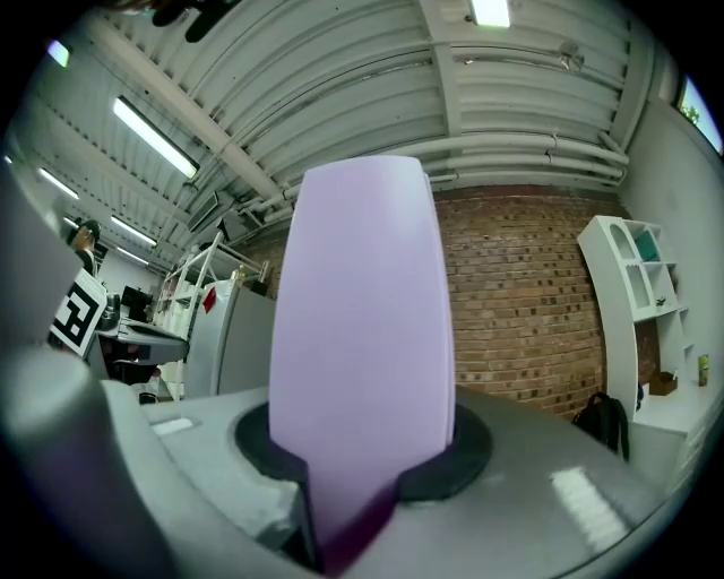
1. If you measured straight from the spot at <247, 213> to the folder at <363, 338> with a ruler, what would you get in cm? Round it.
Around 235 cm.
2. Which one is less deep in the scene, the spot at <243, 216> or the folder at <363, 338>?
The folder at <363, 338>.
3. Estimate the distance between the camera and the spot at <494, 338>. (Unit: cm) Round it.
Around 81 cm.
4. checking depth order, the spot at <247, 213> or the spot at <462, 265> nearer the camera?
The spot at <462, 265>.
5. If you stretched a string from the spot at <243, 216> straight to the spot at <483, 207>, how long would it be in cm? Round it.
Around 257 cm.
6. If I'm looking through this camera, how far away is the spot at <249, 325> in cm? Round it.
Around 98 cm.
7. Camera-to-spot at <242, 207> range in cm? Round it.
Around 176 cm.
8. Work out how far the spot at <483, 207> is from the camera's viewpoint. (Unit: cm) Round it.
Around 112 cm.
